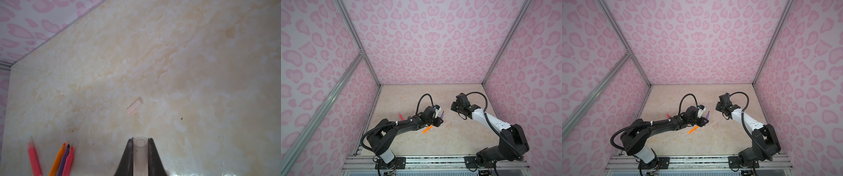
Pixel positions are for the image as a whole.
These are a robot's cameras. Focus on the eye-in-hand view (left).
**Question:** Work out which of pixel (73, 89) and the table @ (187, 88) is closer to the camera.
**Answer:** table @ (187, 88)

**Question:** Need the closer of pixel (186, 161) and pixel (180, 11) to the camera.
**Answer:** pixel (186, 161)

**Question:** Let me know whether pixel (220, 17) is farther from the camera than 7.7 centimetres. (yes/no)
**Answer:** Yes.

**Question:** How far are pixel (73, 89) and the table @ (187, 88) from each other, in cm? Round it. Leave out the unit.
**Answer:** 33

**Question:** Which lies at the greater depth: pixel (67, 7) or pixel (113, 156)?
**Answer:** pixel (67, 7)

